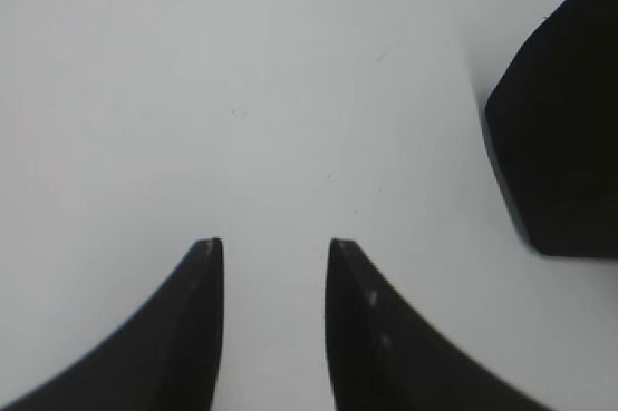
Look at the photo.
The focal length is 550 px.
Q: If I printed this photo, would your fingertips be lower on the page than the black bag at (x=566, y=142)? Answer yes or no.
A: yes
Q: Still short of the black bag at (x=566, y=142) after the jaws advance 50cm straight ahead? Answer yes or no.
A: no
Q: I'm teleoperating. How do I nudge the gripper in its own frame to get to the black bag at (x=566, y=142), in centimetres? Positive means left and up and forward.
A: [-19.0, -5.6, 23.4]
